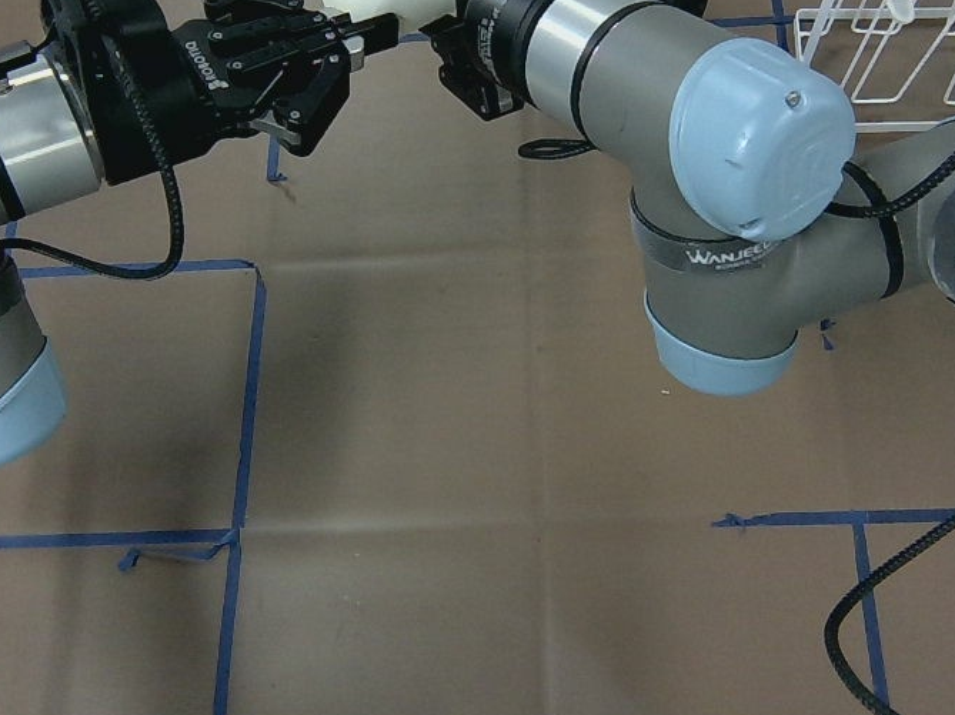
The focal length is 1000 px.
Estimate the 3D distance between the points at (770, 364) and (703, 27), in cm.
17.4
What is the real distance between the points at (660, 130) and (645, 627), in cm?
46.6
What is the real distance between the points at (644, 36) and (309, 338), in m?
0.511
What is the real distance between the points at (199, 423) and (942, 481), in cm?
60.4
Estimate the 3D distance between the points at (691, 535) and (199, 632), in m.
0.388
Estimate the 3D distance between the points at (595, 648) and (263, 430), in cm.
32.1
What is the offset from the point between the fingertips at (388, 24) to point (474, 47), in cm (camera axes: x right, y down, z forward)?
5.4, 2.8, -6.6
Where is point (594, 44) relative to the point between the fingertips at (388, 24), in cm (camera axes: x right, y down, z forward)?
11.1, 4.3, -14.1
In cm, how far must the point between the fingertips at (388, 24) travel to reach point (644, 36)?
20.8
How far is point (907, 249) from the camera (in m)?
0.487
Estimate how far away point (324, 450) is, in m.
0.824
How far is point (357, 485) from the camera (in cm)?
80.4
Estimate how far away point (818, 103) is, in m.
0.397
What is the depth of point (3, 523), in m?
0.809
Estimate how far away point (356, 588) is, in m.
0.774
